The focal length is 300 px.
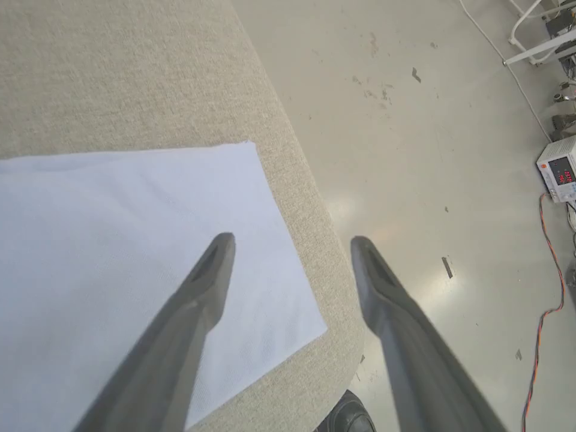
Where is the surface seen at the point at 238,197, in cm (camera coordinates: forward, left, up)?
(22.6, 3.8, 1.4)

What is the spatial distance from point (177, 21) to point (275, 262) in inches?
8.21

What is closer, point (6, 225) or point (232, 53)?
point (6, 225)

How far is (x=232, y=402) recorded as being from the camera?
0.20 meters

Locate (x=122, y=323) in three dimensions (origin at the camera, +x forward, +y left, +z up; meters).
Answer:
(0.167, 0.096, -0.062)

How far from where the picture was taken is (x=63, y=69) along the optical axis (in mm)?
174

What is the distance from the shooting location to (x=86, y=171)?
0.561ft

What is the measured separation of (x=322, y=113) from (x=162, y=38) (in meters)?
0.63

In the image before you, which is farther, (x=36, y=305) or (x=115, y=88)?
(x=115, y=88)

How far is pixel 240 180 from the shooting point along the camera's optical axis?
0.23 meters

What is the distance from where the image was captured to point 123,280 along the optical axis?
0.17 metres

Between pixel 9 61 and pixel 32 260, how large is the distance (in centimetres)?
11.7

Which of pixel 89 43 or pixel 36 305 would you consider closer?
pixel 36 305

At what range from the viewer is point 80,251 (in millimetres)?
162

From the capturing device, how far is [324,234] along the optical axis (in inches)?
10.45

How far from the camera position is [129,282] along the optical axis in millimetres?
173

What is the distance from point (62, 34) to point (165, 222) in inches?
5.38
